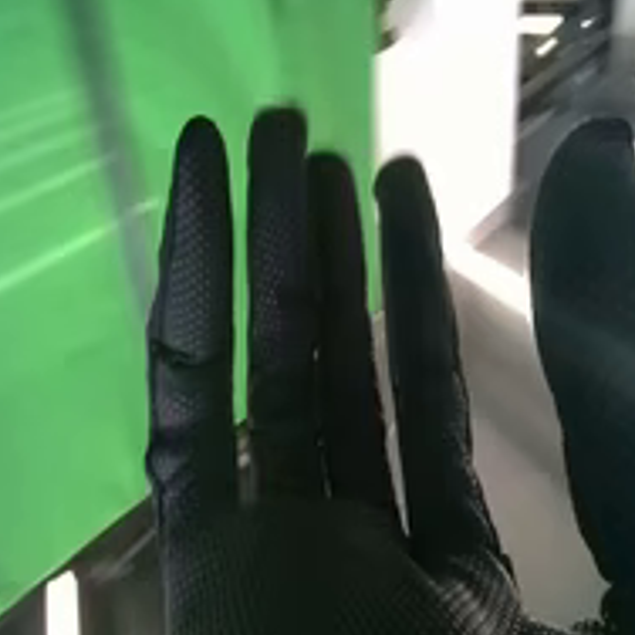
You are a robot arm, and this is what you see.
camera to the spot at (69, 390) distance pls
Round it.
Answer:
105 cm or so.
The spot at (123, 336) — depth? Round it.
Answer:
Roughly 111 cm from the viewpoint.
Next, the distance between the spot at (99, 190) and the spot at (69, 390). Round it.
Answer:
That's roughly 31 cm.
